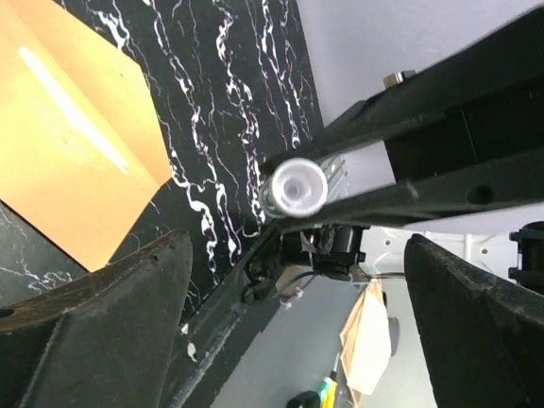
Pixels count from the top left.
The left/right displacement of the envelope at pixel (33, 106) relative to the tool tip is 21 cm to the left.
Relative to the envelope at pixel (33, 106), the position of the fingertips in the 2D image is lower.
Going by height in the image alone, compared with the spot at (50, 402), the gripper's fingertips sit higher.
